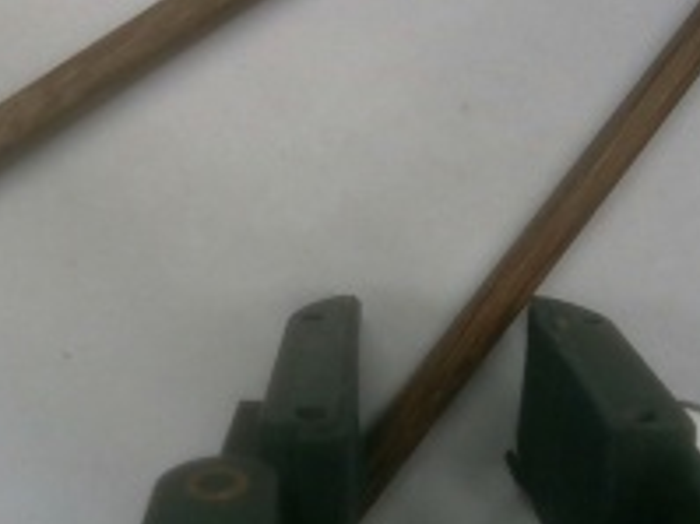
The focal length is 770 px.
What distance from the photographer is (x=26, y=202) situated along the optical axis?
0.11 meters

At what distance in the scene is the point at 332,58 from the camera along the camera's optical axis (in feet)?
0.36

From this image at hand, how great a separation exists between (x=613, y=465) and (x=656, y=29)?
6.8 cm

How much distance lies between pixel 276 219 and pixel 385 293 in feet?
0.06

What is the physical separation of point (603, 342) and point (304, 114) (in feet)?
0.18

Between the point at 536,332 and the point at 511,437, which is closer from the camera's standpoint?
the point at 536,332

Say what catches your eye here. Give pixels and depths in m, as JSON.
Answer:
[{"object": "dark chopstick", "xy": [561, 202], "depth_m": 0.106}]

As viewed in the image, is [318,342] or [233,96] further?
[233,96]

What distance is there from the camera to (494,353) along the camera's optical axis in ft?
0.35

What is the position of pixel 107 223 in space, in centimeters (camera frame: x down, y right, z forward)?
(-0.5, -3.5, 11.2)

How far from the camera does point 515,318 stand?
0.11 m

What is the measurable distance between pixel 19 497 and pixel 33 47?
2.59 inches

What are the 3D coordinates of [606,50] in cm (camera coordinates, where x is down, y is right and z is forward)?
(-2.9, 3.6, 10.6)

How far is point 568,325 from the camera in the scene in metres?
0.08

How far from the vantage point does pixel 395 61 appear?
4.27 inches

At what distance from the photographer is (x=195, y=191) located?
11.1 cm

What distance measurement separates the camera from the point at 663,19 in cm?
10.6
